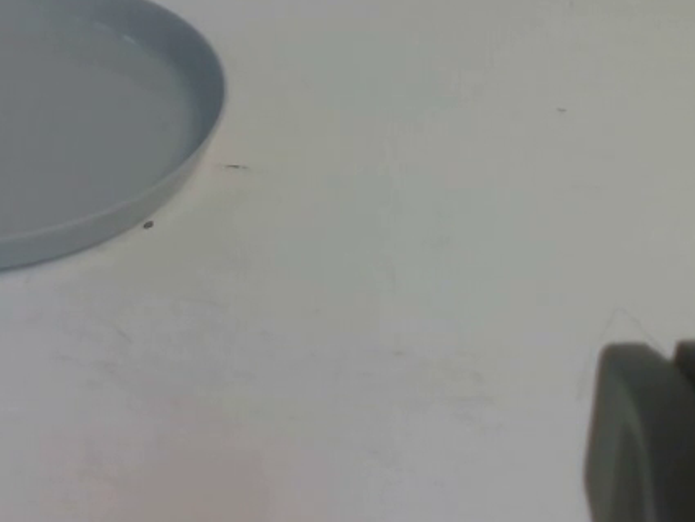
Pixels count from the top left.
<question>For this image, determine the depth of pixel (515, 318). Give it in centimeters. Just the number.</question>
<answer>35.9</answer>
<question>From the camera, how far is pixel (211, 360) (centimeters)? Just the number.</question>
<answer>32.9</answer>
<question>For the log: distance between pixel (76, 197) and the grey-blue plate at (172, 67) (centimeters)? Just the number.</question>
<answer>10.2</answer>
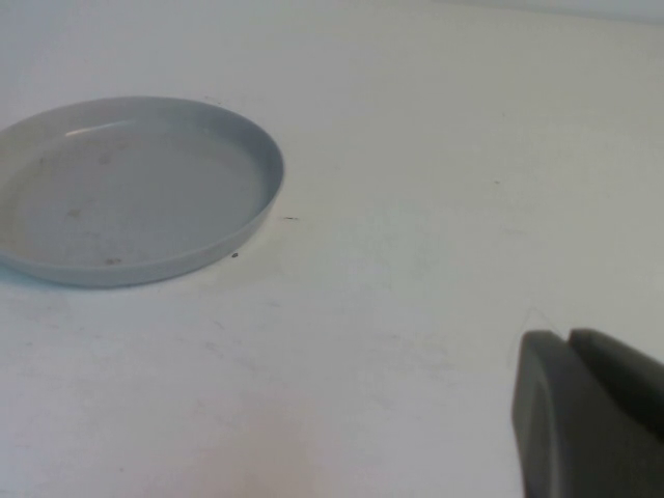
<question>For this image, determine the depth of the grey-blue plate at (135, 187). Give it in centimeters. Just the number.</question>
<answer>42.4</answer>
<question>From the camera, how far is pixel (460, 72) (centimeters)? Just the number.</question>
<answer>62.0</answer>
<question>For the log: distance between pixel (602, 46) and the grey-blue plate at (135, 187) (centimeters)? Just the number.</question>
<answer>55.5</answer>
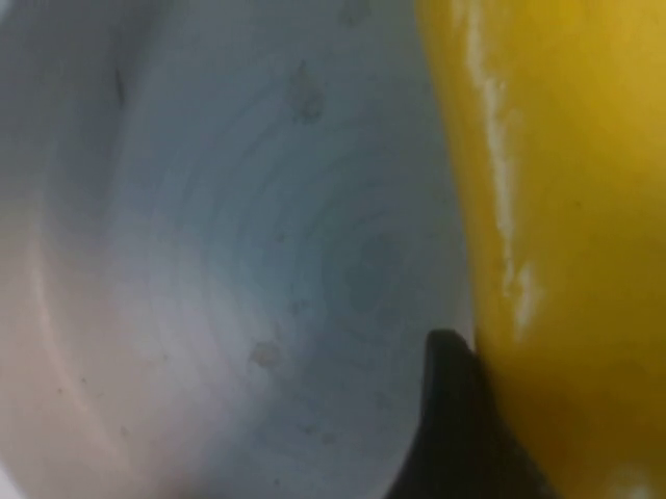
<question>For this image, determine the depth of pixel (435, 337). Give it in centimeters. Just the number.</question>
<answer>11.5</answer>
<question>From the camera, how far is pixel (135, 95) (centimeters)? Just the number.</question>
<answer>15.6</answer>
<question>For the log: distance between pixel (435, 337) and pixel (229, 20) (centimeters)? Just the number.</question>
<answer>9.5</answer>
